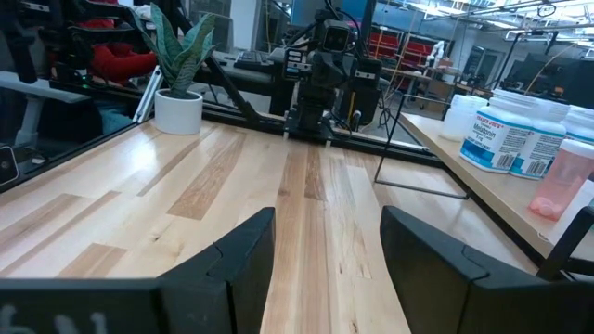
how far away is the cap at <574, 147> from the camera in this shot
23.4 cm
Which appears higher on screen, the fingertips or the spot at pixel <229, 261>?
the fingertips
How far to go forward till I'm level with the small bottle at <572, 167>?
12.7 cm
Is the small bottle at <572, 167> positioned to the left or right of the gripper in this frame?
right
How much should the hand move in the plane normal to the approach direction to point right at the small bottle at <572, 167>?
20.4 cm to the right and 2.6 cm down
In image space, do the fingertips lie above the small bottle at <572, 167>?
no
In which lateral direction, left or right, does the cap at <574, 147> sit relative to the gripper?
right
